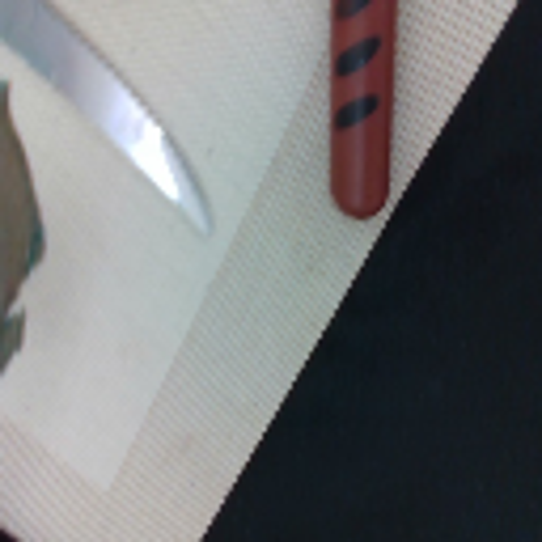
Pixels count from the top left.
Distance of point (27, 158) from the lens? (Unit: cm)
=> 15 cm
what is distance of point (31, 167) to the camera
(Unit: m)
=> 0.15 m
